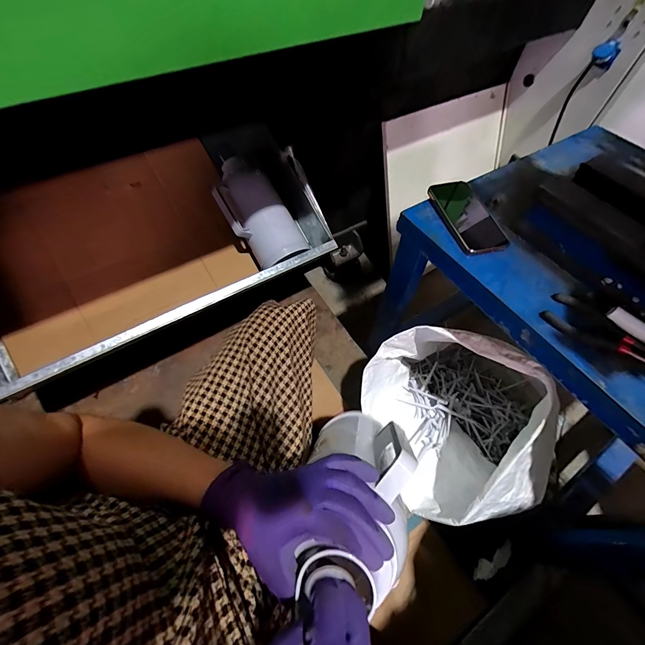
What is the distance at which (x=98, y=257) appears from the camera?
83.8 centimetres

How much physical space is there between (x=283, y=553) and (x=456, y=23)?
0.97 meters

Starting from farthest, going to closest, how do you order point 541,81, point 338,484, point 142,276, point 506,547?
point 541,81, point 142,276, point 506,547, point 338,484

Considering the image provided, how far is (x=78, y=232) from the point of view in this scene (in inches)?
31.54

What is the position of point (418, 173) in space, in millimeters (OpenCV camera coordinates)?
(335, -519, 1114)

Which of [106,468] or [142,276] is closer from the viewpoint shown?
[106,468]

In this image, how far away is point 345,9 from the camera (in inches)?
19.25

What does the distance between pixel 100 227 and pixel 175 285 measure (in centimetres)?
23.9

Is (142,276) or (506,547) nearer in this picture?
(506,547)

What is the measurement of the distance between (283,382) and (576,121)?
1.21 meters

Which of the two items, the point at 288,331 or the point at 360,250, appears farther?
the point at 360,250

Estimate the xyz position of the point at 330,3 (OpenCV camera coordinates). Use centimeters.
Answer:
(1.1, -46.1, 46.1)

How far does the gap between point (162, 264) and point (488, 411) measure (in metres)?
0.98

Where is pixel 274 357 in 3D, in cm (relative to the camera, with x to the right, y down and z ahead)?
(-7.8, 5.7, 51.8)

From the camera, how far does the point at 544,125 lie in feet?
3.51

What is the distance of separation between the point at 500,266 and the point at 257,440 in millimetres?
450

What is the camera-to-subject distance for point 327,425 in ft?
2.00

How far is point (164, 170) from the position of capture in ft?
3.38

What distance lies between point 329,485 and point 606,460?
0.87 meters

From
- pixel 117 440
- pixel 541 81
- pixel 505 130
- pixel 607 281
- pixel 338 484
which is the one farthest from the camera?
pixel 505 130

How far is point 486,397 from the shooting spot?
2.815 ft

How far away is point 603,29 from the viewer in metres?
0.85

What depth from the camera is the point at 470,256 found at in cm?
51.0
